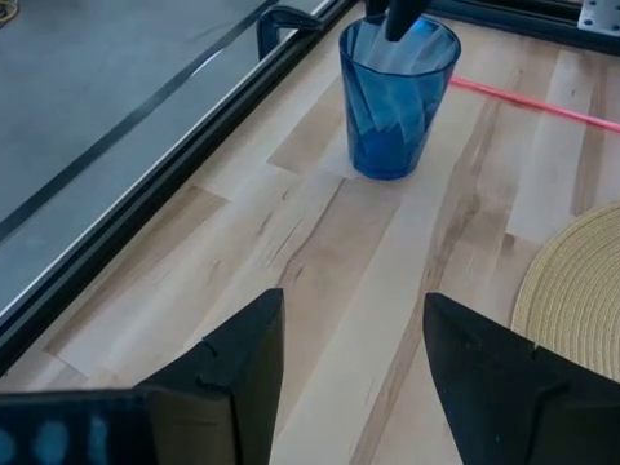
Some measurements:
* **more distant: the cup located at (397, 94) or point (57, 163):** Point (57, 163).
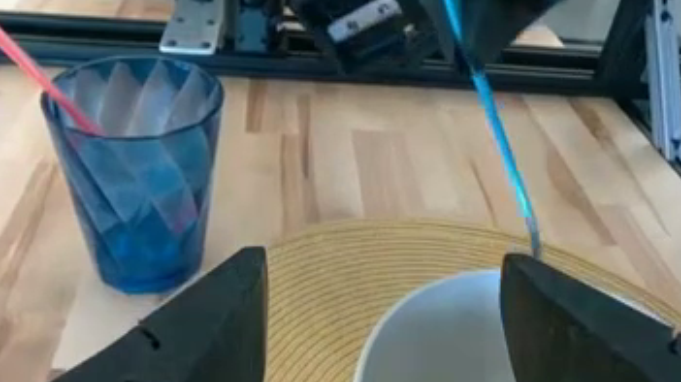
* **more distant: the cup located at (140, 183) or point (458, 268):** Point (458, 268).
